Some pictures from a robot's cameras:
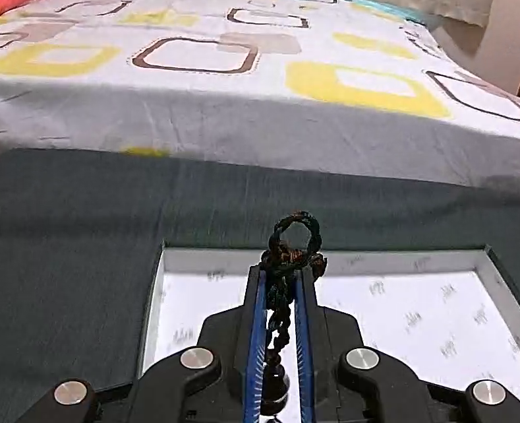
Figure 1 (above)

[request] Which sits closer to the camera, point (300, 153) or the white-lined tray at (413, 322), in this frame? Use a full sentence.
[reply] Of the two, point (300, 153) and the white-lined tray at (413, 322), the one nearest the camera is the white-lined tray at (413, 322).
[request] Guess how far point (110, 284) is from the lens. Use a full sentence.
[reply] Measured from the camera, point (110, 284) is 0.338 meters away.
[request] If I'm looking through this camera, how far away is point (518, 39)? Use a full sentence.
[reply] Measured from the camera, point (518, 39) is 1.704 meters away.
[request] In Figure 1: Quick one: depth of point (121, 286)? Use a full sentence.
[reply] The z-distance from the camera to point (121, 286) is 0.338 meters.
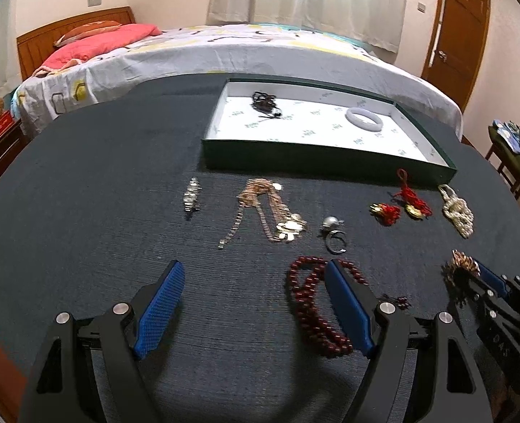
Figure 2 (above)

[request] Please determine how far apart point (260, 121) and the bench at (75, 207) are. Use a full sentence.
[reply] The direct distance between point (260, 121) and the bench at (75, 207) works out to 0.253 meters.
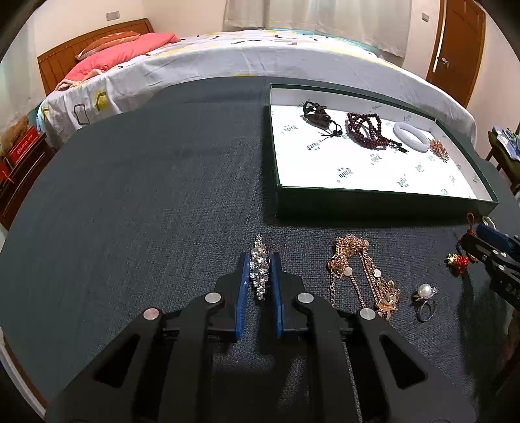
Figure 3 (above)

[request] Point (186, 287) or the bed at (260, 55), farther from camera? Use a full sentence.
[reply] Comparing point (186, 287) with the bed at (260, 55), the object at greater depth is the bed at (260, 55).
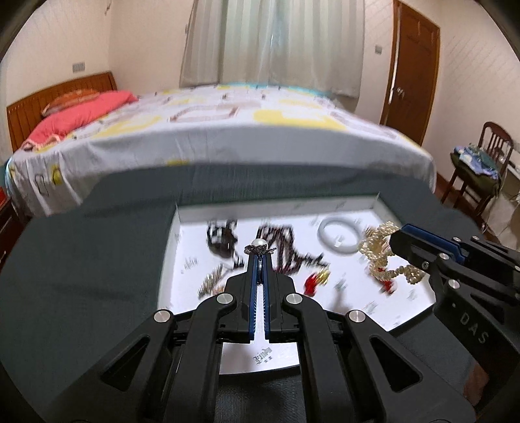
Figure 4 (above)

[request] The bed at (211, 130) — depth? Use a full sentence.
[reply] The bed at (211, 130) has a depth from the camera of 0.449 meters.
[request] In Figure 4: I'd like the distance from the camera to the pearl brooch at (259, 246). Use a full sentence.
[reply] The camera is separated from the pearl brooch at (259, 246) by 0.129 meters.
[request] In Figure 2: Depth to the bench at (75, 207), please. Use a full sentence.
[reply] The range from the camera to the bench at (75, 207) is 0.171 meters.
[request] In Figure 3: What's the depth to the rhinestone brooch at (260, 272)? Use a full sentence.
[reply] The z-distance from the camera to the rhinestone brooch at (260, 272) is 0.116 meters.
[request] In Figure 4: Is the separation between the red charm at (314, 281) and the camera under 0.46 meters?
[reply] yep
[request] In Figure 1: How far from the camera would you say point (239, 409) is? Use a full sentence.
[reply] From the lens, point (239, 409) is about 0.067 meters away.
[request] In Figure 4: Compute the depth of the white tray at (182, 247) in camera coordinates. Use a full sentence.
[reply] Along the camera's viewing axis, the white tray at (182, 247) is 0.238 meters out.
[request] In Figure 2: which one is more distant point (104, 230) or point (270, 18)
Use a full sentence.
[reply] Between point (104, 230) and point (270, 18), the more distant from the lens is point (270, 18).
